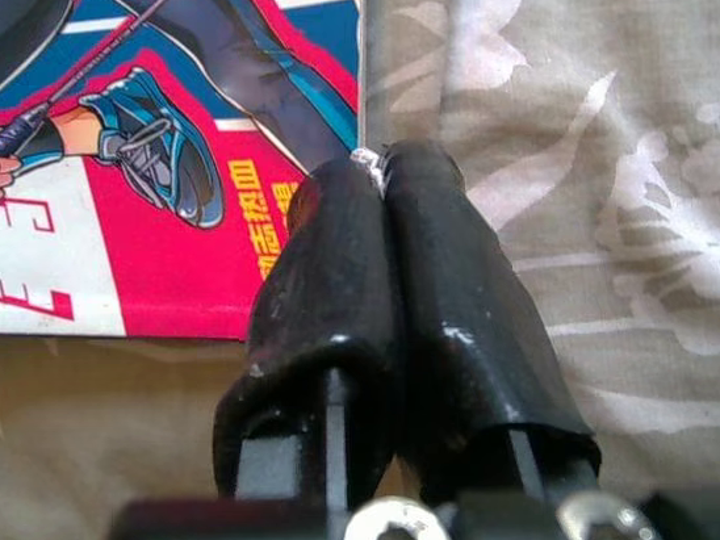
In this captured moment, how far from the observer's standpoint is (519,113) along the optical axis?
11.8cm

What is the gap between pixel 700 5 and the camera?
0.110 m

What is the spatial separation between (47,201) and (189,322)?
0.048m

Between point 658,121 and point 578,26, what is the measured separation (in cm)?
2.8

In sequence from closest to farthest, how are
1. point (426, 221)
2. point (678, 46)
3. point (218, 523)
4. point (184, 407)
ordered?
1. point (218, 523)
2. point (426, 221)
3. point (678, 46)
4. point (184, 407)

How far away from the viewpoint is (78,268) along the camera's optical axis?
135 millimetres

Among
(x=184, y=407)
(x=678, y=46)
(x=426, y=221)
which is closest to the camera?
(x=426, y=221)

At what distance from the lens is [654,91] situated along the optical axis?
11.5 centimetres

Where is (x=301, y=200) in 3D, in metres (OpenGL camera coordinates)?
(-0.012, 0.014, -0.105)

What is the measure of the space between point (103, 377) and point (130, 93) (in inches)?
3.06

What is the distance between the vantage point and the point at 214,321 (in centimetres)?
13.1

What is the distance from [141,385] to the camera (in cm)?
14.7

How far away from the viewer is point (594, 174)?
0.120m

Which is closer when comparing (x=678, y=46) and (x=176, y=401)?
(x=678, y=46)

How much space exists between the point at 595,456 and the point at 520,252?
0.197 ft

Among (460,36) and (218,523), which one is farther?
(460,36)

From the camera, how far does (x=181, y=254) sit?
0.132 m

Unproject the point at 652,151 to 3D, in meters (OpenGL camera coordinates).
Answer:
(0.067, 0.027, -0.118)

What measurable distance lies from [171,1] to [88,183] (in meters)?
0.049

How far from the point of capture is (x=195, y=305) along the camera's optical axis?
13.2cm

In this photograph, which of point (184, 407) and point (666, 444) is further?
point (184, 407)

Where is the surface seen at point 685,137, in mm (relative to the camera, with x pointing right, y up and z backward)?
(72, 30, -115)
